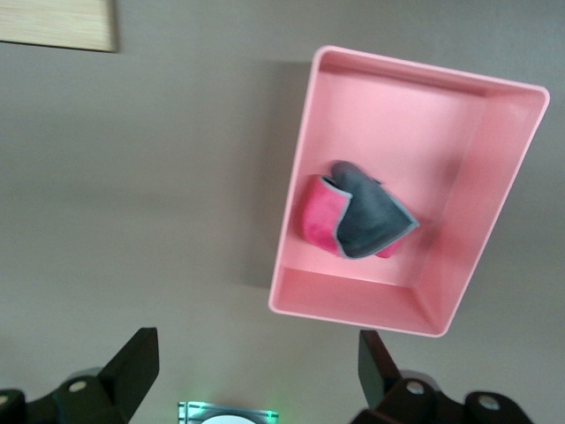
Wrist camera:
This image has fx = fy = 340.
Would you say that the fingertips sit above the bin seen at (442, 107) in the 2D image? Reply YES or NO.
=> NO
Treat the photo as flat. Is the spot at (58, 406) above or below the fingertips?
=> below
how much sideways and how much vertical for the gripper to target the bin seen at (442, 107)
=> right 8.7 inches; up 6.5 inches
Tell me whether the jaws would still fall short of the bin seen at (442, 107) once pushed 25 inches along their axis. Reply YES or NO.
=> NO
